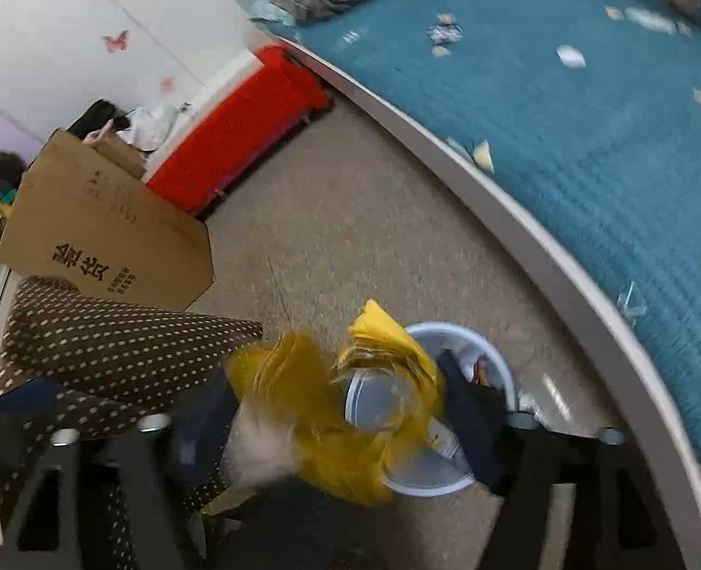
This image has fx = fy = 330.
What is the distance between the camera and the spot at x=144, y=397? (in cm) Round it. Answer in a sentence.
The distance between the lens and the spot at x=144, y=397 is 25 cm.
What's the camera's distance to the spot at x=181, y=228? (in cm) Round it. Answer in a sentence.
The camera sees the spot at x=181, y=228 at a depth of 121 cm.
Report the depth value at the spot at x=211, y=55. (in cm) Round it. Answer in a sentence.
The distance from the camera to the spot at x=211, y=55 is 115 cm.
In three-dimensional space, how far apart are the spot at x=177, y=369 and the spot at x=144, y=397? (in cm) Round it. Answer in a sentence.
In the real scene, the spot at x=177, y=369 and the spot at x=144, y=397 are separated by 5 cm, point to point.
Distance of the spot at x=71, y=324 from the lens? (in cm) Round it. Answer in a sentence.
The camera sees the spot at x=71, y=324 at a depth of 22 cm.
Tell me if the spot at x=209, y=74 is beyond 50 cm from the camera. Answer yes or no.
yes
